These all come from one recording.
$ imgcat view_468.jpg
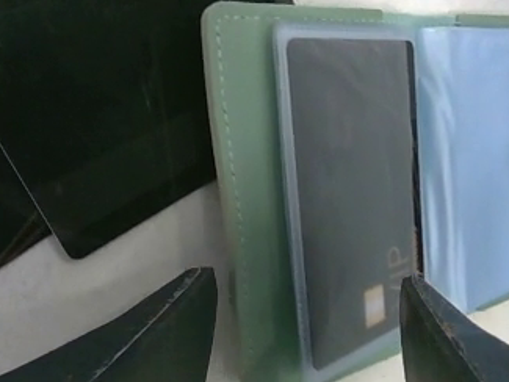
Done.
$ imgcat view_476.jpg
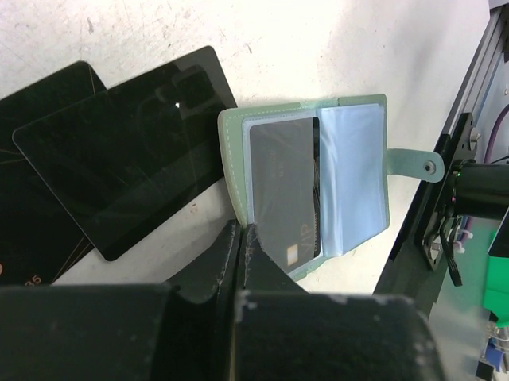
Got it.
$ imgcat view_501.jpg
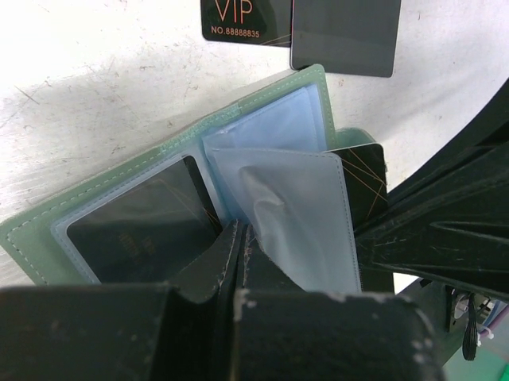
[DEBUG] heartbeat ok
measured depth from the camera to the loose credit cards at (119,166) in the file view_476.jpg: 115mm
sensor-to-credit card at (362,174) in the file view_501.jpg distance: 113mm
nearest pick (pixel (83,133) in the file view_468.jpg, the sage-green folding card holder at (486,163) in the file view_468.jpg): Pixel (83,133) in the file view_468.jpg
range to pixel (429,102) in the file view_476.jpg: 308mm
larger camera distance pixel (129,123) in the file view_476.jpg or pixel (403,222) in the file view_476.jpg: Pixel (403,222) in the file view_476.jpg
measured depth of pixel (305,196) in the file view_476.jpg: 175mm
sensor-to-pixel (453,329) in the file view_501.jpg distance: 359mm
